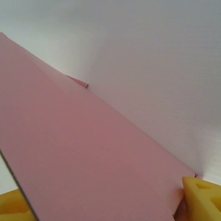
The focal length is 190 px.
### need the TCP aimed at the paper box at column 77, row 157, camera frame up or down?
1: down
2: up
2: up

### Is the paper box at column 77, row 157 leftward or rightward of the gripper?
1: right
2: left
2: left

